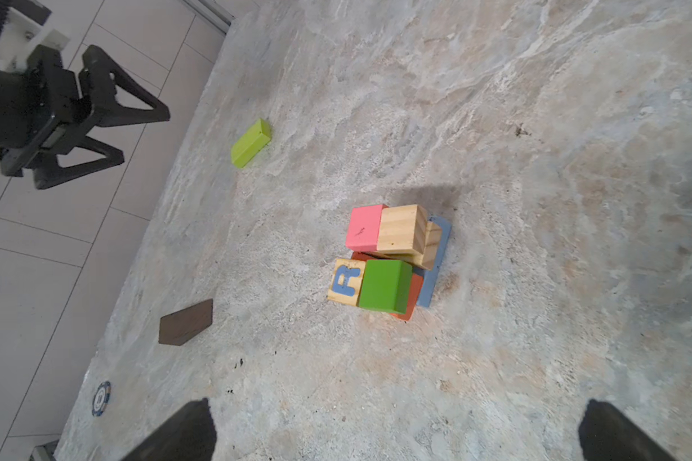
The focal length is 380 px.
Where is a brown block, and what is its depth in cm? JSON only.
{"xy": [179, 325], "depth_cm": 43.1}
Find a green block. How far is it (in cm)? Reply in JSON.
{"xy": [254, 140], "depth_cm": 48.1}
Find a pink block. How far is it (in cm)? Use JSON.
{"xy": [363, 231], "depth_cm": 27.5}
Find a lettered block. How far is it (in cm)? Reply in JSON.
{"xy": [344, 290], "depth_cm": 26.6}
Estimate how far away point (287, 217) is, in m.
0.41
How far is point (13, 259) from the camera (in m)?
0.56
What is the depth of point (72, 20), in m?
0.60
